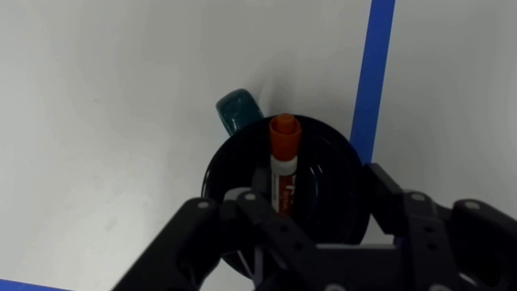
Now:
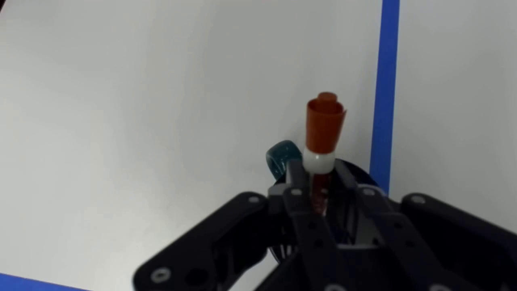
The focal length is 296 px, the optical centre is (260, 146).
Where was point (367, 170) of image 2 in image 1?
[348, 135]
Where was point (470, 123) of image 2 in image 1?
[476, 80]
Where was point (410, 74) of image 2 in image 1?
[411, 14]
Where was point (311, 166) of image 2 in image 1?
moved
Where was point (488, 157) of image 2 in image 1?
[491, 123]
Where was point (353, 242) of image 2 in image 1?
on the gripper
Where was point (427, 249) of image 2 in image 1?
on the gripper
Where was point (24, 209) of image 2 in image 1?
out of view
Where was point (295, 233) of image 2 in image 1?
on the gripper
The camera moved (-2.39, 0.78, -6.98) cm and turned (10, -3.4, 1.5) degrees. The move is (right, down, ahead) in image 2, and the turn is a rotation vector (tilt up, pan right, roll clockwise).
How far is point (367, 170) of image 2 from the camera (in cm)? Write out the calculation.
Match in image 1: (348, 135)
Lens distortion: small
Corrected for the turn = (348, 135) rotated by (-10, 3.4, -1.5) degrees = (369, 185)
Parallax in y = 185 - 170 = 15 px
Pixels from centre = 185 - 146 = 39 px
Depth = (focal length * move down - pixels from centre * move ahead) / parallax = (296 * 0.78 - 39 * (-6.98)) / 15 = (230.88 - (-272.22)) / 15 = 503.1 / 15 = 33.5 cm
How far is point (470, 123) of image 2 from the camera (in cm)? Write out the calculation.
Match in image 1: (476, 80)
Lens distortion: small
Corrected for the turn = (476, 80) rotated by (-10, 3.4, -1.5) degrees = (497, 125)
Parallax in x = 497 - 470 = 27 px
Pixels from centre = 497 - 260 = 237 px
Depth = (focal length * move right - pixels from centre * move ahead) / parallax = (296 * (-2.39) - 237 * (-6.98)) / 27 = (-707.44 - (-1654.26)) / 27 = 946.82 / 27 = 35.1 cm
